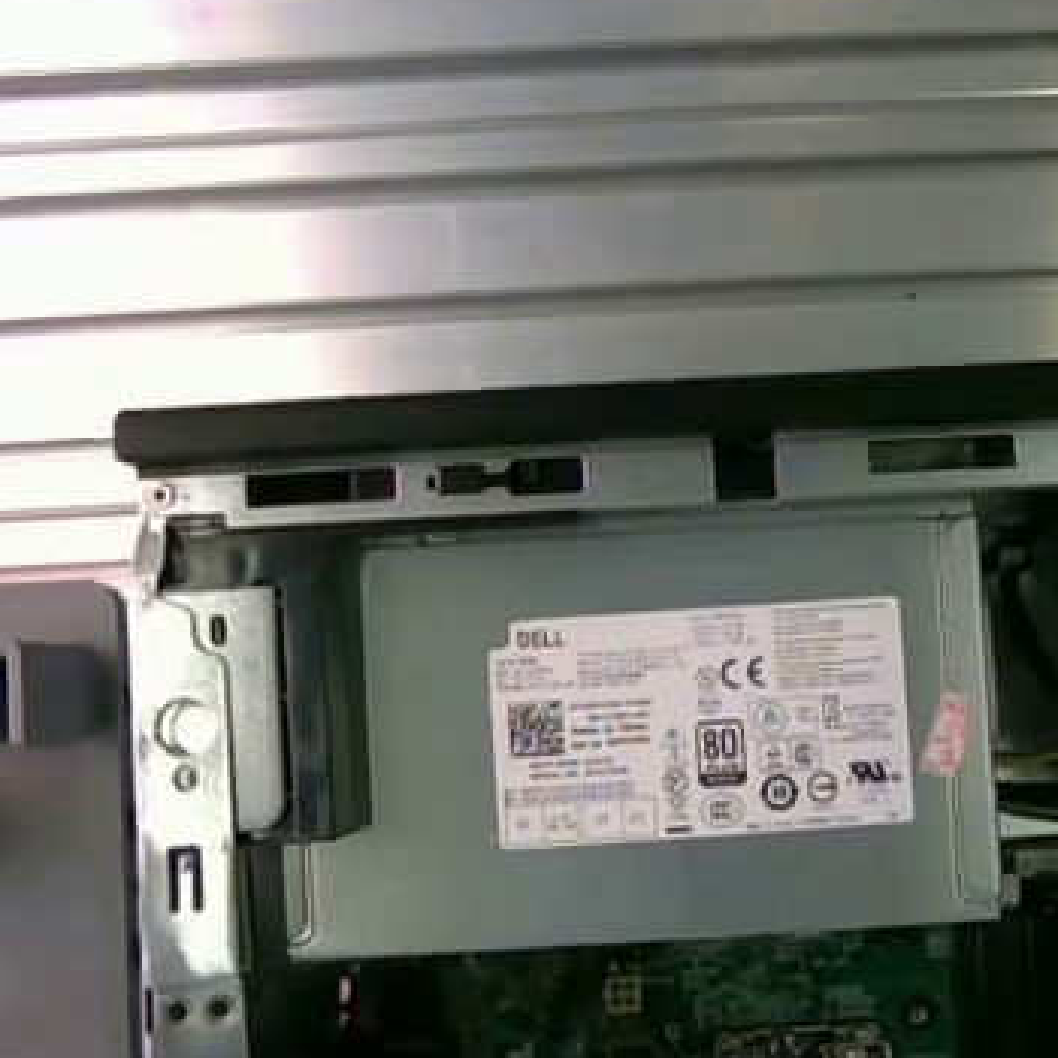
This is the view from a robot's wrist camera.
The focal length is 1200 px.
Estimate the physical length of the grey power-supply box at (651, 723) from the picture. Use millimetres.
116 millimetres
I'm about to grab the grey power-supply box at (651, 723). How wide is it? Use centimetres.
7.8 centimetres
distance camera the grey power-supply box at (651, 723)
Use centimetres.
22.4 centimetres
